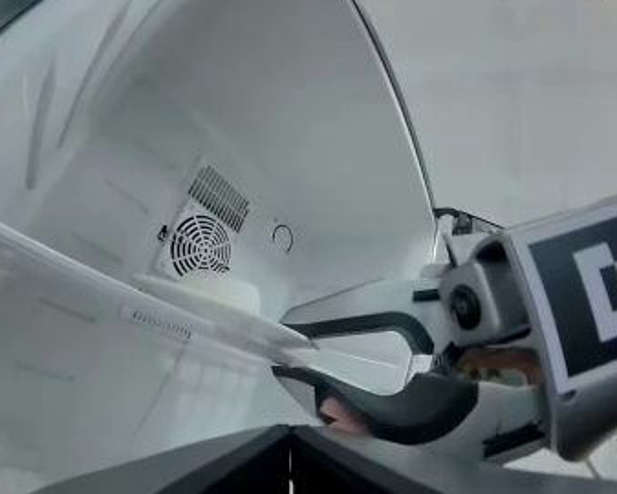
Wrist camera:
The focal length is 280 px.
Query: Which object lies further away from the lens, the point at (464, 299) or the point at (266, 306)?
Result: The point at (266, 306)
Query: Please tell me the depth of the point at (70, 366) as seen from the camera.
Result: 18.4 centimetres
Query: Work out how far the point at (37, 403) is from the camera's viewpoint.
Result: 15.1 centimetres
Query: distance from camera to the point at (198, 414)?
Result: 29.2 centimetres
